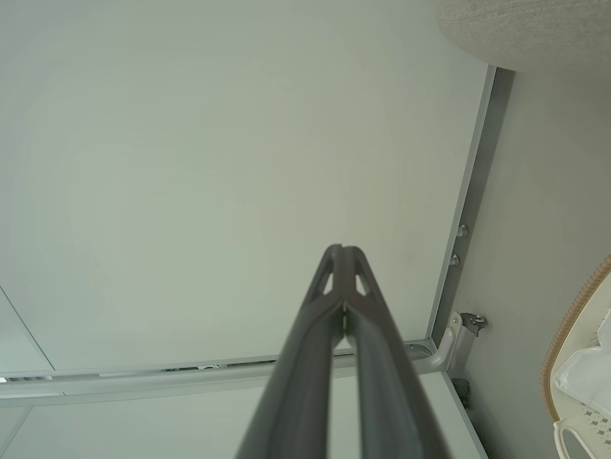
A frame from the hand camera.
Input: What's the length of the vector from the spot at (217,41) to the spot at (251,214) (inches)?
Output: It comes to 14.2 inches.
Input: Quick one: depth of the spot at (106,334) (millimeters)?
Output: I'd say 953 millimeters.
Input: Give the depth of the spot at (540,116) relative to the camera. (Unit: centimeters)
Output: Depth: 62.6 centimeters.
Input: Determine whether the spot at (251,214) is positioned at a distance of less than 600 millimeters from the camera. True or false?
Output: False.
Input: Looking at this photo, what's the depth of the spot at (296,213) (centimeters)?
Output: That's 79.4 centimeters.
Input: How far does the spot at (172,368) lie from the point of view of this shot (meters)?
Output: Maybe 1.020 meters.
